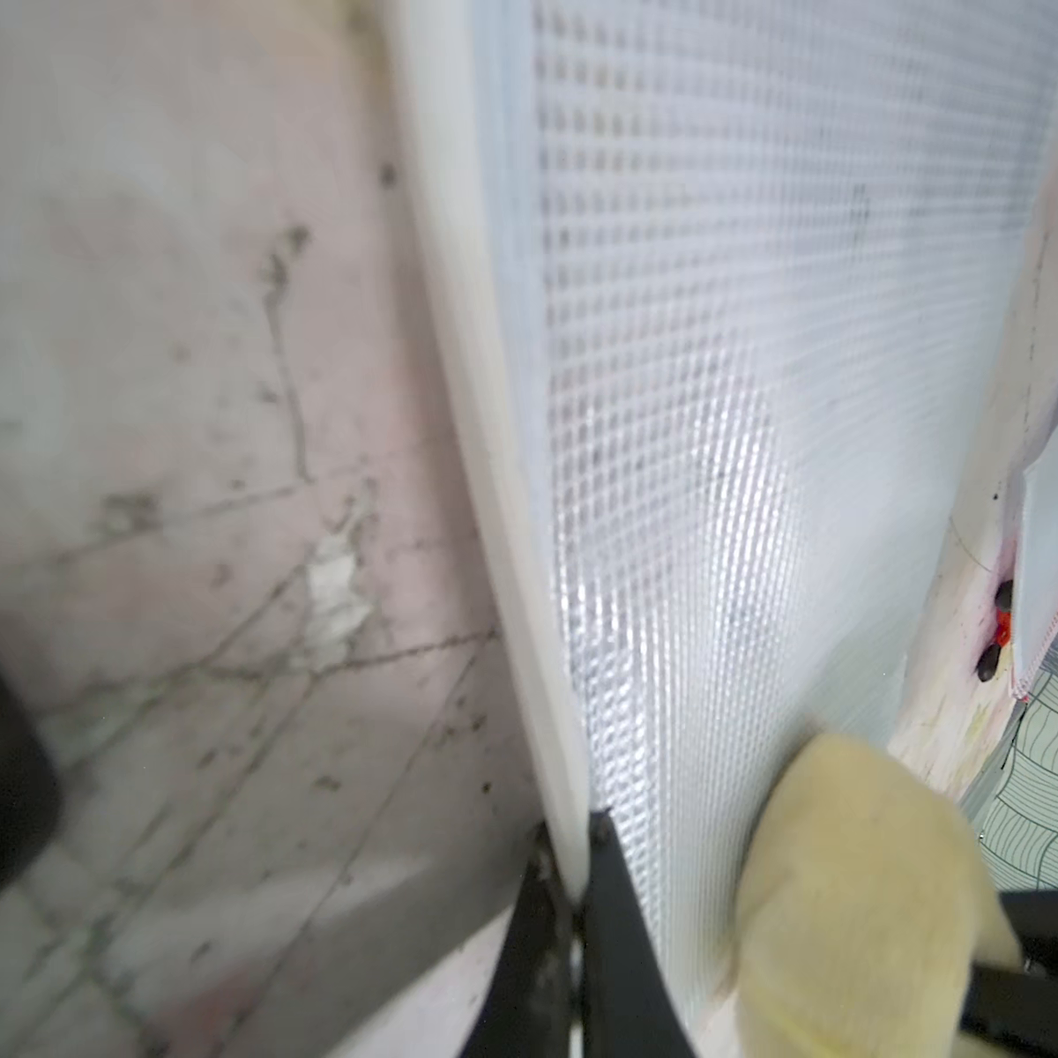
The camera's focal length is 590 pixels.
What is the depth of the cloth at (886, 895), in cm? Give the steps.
Actual span ≈ 6.1 cm
Edges: (734, 895), (997, 895)
Span in pixels = 997 - 734 = 263 px
Depth = focal length × actual span / span in pixels = 590 × 6.1 / 263 = 13.7 cm
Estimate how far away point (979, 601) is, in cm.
26.4
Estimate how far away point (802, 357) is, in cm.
9.1
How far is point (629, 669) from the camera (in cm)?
8.8
